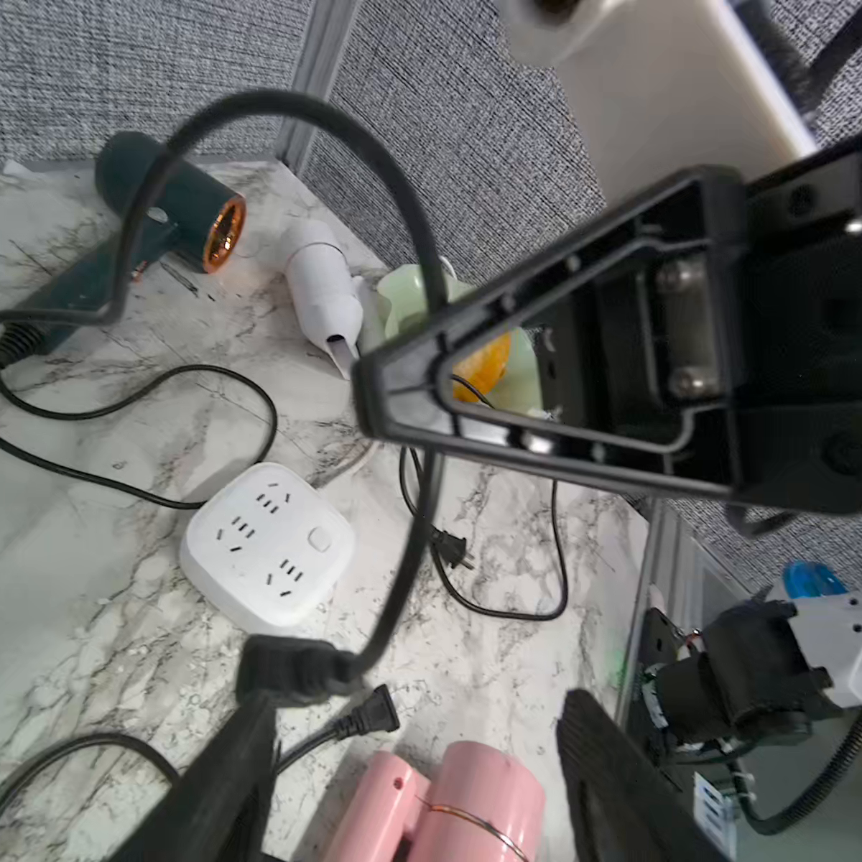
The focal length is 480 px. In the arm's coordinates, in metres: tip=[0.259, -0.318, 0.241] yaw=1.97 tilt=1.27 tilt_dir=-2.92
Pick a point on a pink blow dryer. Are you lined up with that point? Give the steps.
Pink blow dryer: at (470, 815)
Where the gripper would land, going straight down: (182, 840)
Error right in the picture: about 0.134 m
Error up in the picture: about 0.011 m
Picture right, in the arm's axes = (cos(yaw), sin(yaw)) = (cos(1.97), sin(1.97)) = (-0.389, 0.921)
Picture up, in the arm's axes = (-sin(yaw), cos(yaw)) = (-0.921, -0.389)
Move = error right * picture right + error up * picture up = 0.134 * (-0.389, 0.921) + 0.011 * (-0.921, -0.389) = (-0.062, 0.119) m
New position = tip + move = (0.259, -0.318) + (-0.062, 0.119) = (0.197, -0.199) m
Distance to move = sqrt((-0.062)^2 + 0.119^2) = 0.134 m
Lined up (within 0.02 m)? 0.134 >= 0.02, so no
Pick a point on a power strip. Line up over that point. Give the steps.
Power strip: at (269, 543)
Where the gripper would land, going straight down: (182, 840)
Error right in the picture: about 0.005 m
Error up in the picture: about 0.143 m
Picture right, in the arm's axes = (cos(yaw), sin(yaw)) = (cos(1.97), sin(1.97)) = (-0.389, 0.921)
Picture up, in the arm's axes = (-sin(yaw), cos(yaw)) = (-0.921, -0.389)
Move = error right * picture right + error up * picture up = 0.005 * (-0.389, 0.921) + 0.143 * (-0.921, -0.389) = (-0.134, -0.051) m
New position = tip + move = (0.259, -0.318) + (-0.134, -0.051) = (0.125, -0.369) m
Distance to move = sqrt((-0.134)^2 + (-0.051)^2) = 0.143 m
Lined up before the move (within 0.02 m)? 0.143 >= 0.02, so no
